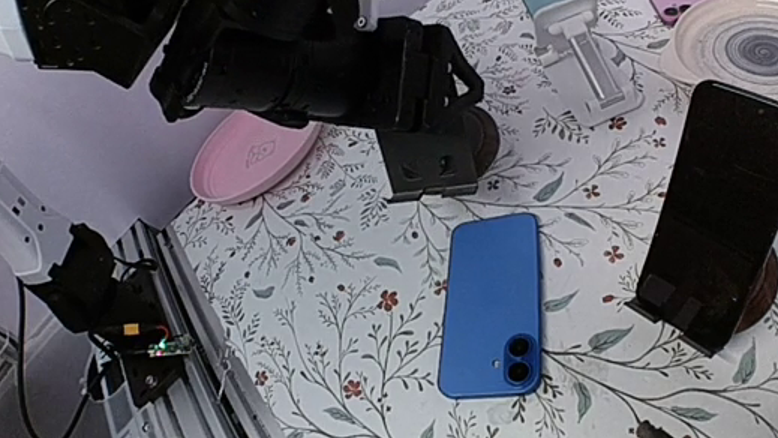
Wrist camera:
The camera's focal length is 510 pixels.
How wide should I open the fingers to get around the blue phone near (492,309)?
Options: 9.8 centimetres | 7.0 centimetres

7.0 centimetres

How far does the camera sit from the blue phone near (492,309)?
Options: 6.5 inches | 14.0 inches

14.0 inches

